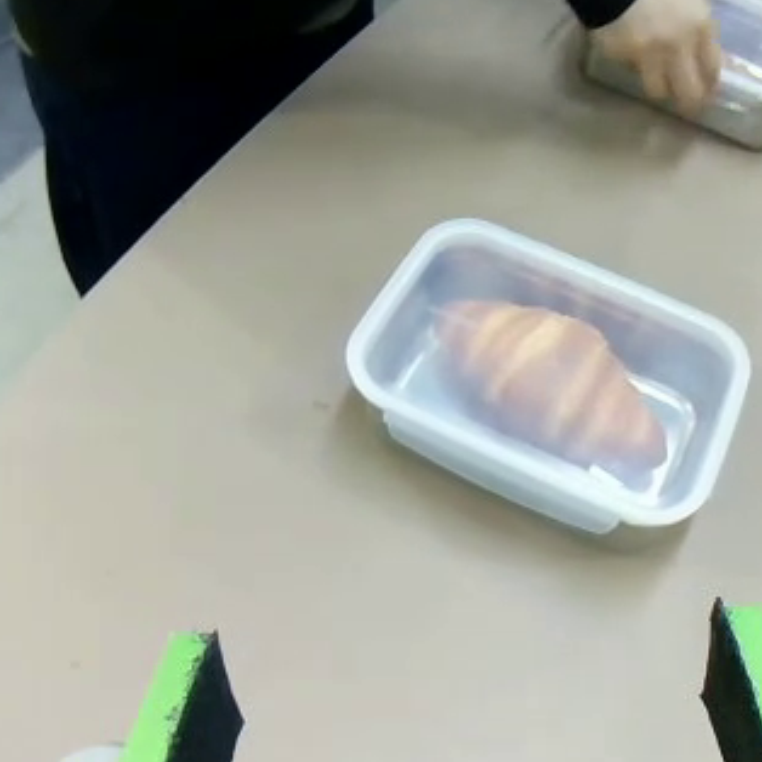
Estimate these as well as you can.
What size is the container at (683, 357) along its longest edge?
19.9 centimetres
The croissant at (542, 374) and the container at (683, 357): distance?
8.1 centimetres
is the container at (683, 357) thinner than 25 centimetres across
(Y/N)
Y
